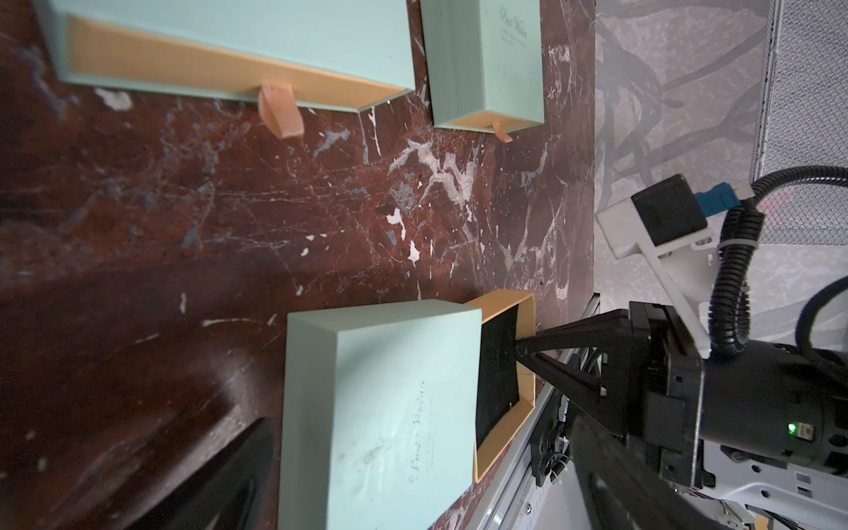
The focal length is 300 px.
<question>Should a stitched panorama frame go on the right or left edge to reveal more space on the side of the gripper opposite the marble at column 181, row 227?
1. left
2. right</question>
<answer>2.</answer>
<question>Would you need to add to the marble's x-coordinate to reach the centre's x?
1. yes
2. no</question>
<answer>1.</answer>
